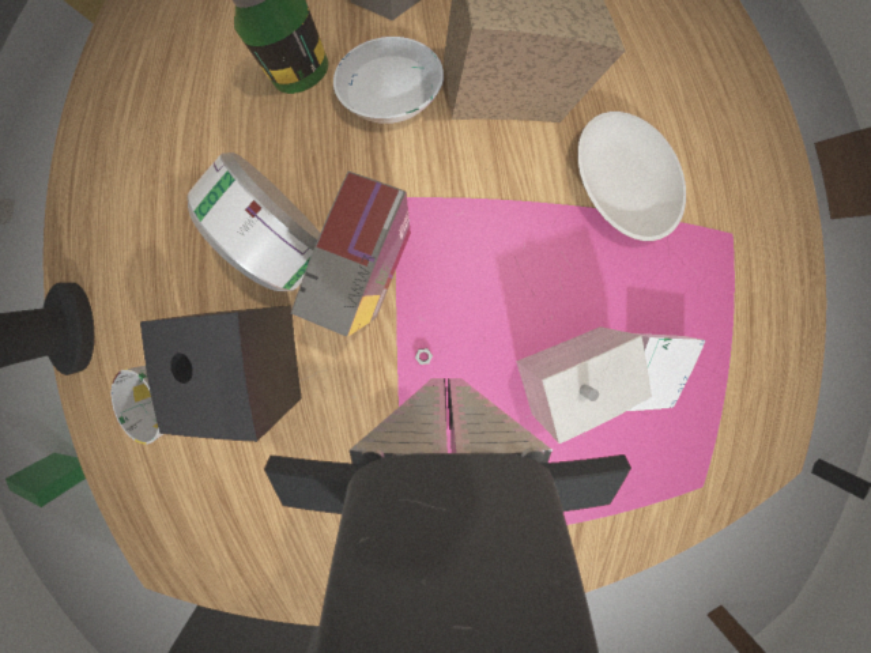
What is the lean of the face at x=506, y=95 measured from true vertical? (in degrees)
0°
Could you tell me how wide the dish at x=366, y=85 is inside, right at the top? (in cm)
7.0 centimetres
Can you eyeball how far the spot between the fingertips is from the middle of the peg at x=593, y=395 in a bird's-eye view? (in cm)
8.5 centimetres
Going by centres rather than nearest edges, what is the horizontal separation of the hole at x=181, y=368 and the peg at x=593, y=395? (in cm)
21.6 centimetres
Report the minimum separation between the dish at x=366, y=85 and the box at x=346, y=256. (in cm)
6.5 centimetres
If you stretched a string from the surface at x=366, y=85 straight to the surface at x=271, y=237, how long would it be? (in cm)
14.6 centimetres
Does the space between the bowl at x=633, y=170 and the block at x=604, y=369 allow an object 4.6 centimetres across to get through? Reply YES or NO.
YES
